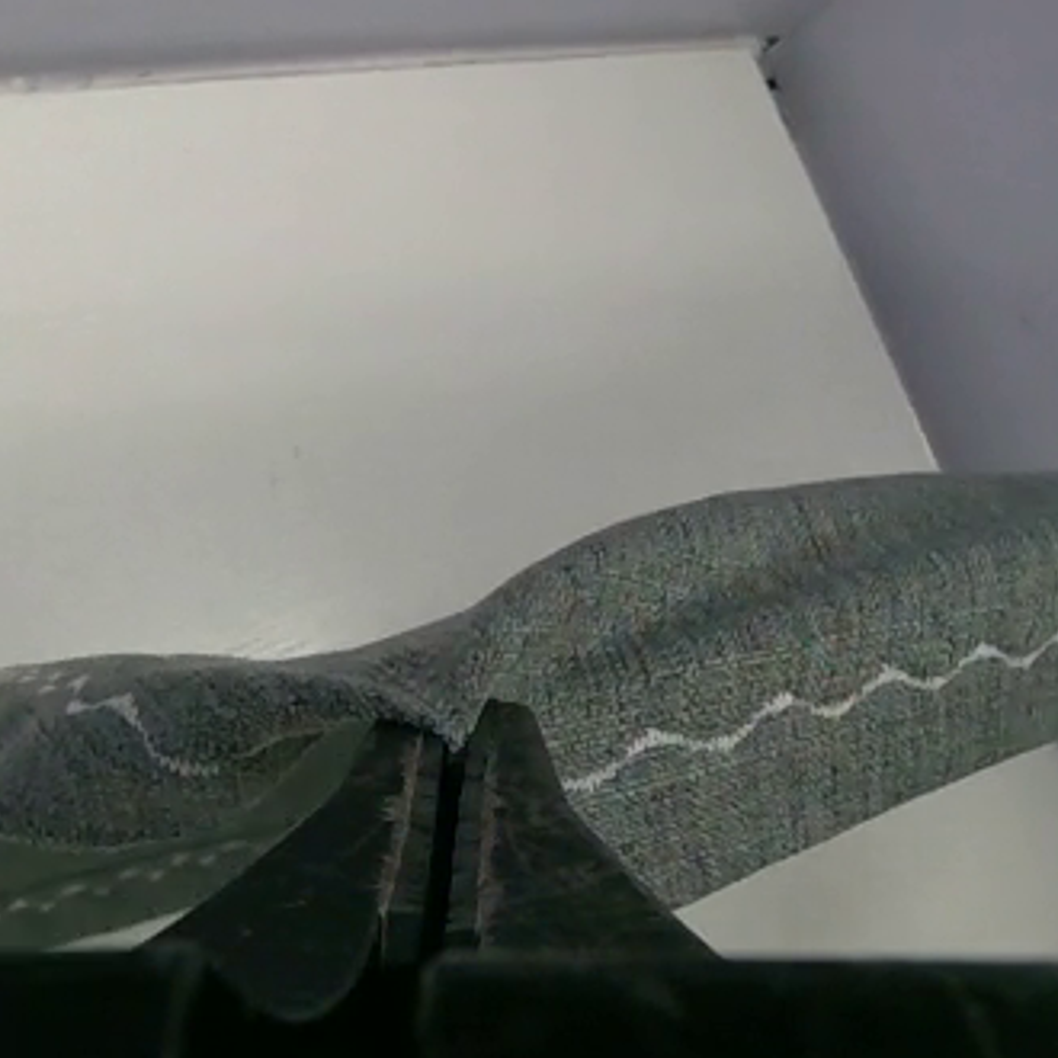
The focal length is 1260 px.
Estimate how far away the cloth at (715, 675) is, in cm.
19.1
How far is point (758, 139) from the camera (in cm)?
87.2
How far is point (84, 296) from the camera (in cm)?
56.6
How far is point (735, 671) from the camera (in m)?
0.18
